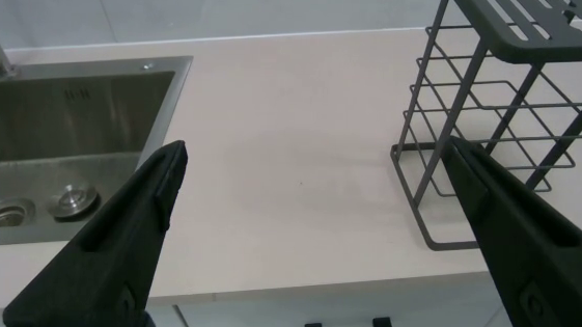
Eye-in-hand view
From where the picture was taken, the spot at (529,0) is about 24.5 centimetres away.
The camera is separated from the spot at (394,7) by 72.4 centimetres.
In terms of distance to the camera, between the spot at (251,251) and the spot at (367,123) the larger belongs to the spot at (367,123).
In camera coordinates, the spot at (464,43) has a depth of 67.5 centimetres.
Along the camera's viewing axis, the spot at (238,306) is 33.1 centimetres out.
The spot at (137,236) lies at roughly 8.6 centimetres from the camera.
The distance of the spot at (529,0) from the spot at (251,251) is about 30.4 centimetres.
